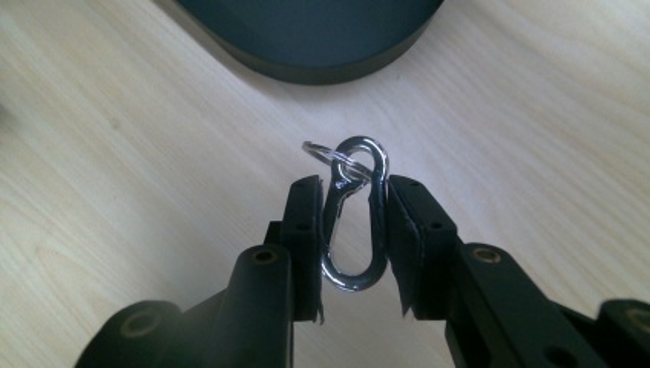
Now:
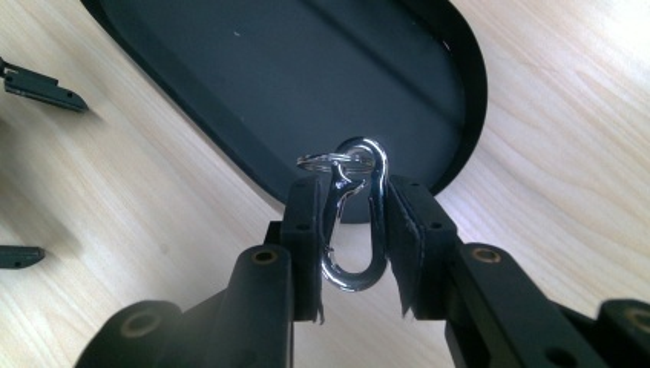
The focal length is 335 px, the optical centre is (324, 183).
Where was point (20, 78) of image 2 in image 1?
moved
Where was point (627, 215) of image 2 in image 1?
[630, 70]
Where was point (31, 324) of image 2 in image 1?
out of view
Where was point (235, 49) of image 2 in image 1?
out of view
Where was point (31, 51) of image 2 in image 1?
out of view
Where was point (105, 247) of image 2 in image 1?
[48, 125]
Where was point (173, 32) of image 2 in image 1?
out of view
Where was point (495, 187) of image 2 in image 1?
[483, 45]
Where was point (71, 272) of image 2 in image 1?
[12, 153]
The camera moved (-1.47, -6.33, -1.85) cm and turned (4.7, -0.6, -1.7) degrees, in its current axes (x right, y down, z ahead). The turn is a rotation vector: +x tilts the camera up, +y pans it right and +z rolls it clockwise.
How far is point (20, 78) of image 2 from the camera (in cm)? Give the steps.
In image 1: it moved, so can't triangulate
Depth ≈ 18.7 cm
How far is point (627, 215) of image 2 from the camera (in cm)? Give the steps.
In image 1: (630, 70)
Lens distortion: small
Corrected for the turn = (630, 70) rotated by (-4.7, 0.6, 1.7) degrees = (632, 108)
Disparity in y = 108 − 215 = -107 px
Pixels from centre = 108 − 183 = -75 px
Depth = (focal length × move down − pixels from centre × move ahead) / disparity = (335 × (-6.33) − (-75) × (-1.85)) / (-107) = (-2120.55 − 138.75) / (-107) = -2259.3 / (-107) = 21.1 cm
